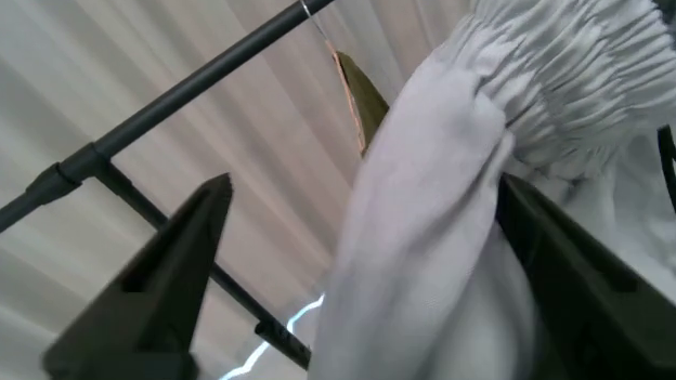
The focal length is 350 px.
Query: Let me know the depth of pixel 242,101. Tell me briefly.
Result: Judging by eye, pixel 242,101 is 1112 millimeters from the camera.
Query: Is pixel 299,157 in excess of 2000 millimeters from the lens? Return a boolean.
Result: False
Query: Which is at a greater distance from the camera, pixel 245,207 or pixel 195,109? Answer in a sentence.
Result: Between pixel 195,109 and pixel 245,207, the one that lies farther from the camera is pixel 245,207.
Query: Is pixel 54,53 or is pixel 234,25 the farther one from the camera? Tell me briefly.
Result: For pixel 54,53 versus pixel 234,25, the deeper object is pixel 234,25.
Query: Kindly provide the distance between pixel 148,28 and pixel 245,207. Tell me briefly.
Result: The distance separating pixel 148,28 and pixel 245,207 is roughly 619 millimeters.
